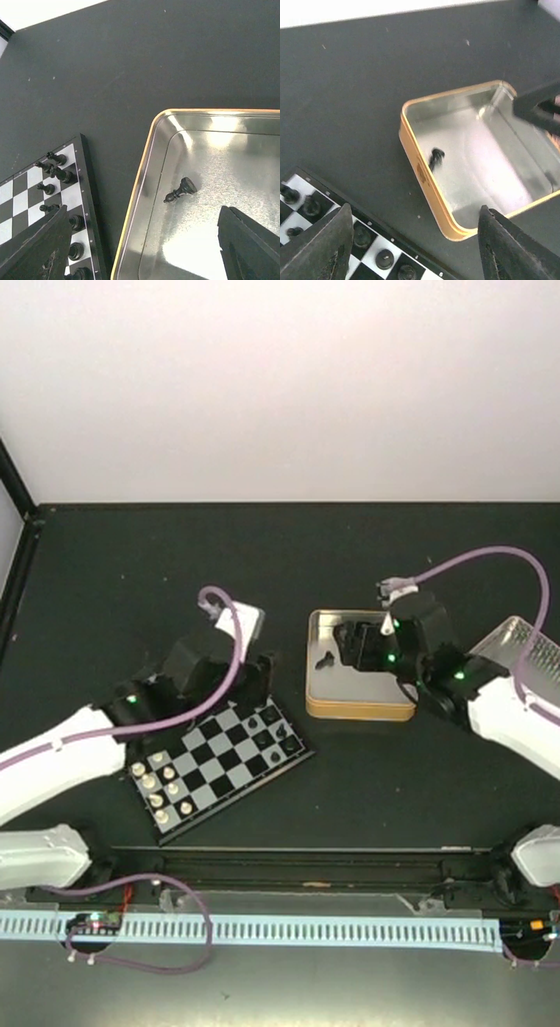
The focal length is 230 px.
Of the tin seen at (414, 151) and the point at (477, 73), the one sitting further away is the point at (477, 73).
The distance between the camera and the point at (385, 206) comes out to twenty-nine centimetres.
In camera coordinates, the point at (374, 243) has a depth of twenty-five centimetres.
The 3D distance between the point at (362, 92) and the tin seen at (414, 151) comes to sixteen centimetres.
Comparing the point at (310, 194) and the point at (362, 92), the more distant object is the point at (362, 92).
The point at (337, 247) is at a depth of eight centimetres.
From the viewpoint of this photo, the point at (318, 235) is seven centimetres away.
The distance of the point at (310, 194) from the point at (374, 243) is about nine centimetres.
